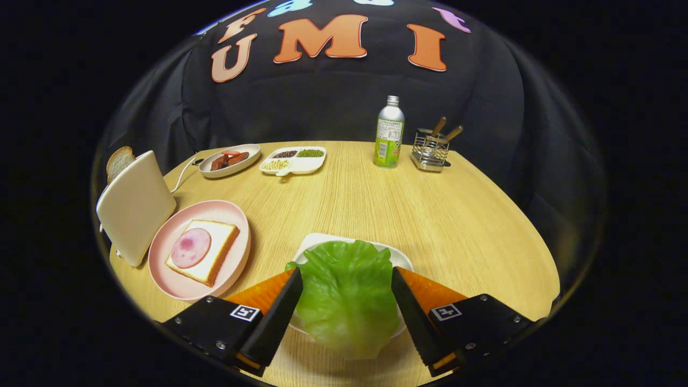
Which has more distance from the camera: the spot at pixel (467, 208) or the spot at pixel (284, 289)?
the spot at pixel (467, 208)
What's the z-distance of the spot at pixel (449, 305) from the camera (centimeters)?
6.7cm
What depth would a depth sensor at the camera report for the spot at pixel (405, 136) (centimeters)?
64.9cm
